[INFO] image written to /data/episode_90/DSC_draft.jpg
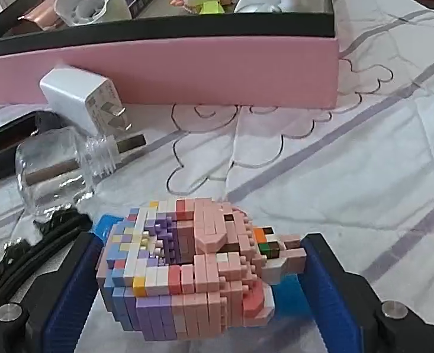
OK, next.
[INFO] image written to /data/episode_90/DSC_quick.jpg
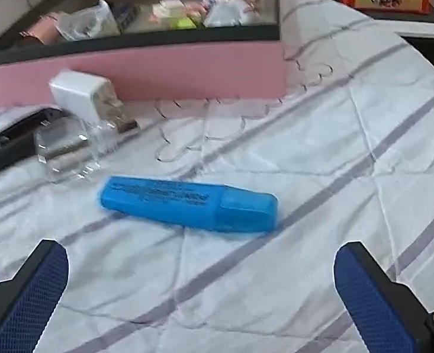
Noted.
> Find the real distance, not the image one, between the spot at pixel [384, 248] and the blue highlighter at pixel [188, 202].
approx. 0.10 meters
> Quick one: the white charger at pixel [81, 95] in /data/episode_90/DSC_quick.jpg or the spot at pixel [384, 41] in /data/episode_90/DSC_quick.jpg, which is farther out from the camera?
the spot at pixel [384, 41] in /data/episode_90/DSC_quick.jpg
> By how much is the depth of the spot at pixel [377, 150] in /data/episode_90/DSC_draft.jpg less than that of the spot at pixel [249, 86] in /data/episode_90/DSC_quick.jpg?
0.09 meters
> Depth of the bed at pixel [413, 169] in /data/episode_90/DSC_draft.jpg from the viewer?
approx. 0.16 meters
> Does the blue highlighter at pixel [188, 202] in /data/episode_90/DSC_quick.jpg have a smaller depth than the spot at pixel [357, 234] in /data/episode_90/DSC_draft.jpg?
no
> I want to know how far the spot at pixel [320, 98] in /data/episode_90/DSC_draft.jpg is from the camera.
approx. 0.20 meters
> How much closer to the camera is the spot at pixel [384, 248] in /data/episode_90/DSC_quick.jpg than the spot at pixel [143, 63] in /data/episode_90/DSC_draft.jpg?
0.04 meters
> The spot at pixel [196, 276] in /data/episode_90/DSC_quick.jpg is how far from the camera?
approx. 0.17 meters
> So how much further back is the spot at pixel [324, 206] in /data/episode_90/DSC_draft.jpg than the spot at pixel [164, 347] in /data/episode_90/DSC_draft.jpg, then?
approx. 0.03 meters
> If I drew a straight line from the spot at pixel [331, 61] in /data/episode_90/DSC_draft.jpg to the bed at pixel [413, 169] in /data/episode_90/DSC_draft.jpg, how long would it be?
approx. 0.07 meters
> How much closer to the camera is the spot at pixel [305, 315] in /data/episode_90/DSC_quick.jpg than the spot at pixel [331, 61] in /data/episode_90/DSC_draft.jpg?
0.03 meters
